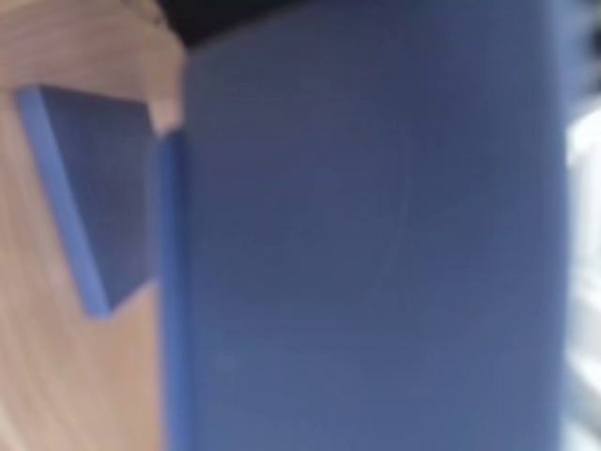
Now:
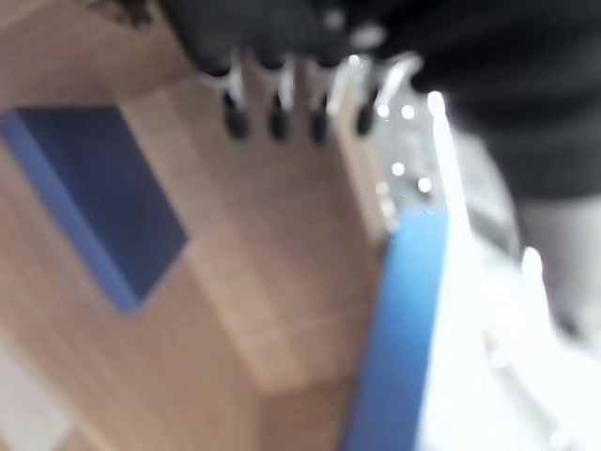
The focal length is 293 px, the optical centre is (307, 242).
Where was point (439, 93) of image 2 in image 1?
moved
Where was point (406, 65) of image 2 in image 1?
moved
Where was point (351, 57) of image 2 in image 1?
moved
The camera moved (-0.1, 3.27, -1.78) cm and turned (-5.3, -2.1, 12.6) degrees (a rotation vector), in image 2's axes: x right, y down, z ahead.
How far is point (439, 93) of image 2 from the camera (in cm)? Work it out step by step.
Match in image 1: it moved, so can't triangulate
Depth by eye ≈ 9.4 cm
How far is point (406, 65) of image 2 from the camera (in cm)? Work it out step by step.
Match in image 1: it moved, so can't triangulate
Depth by eye ≈ 8.4 cm
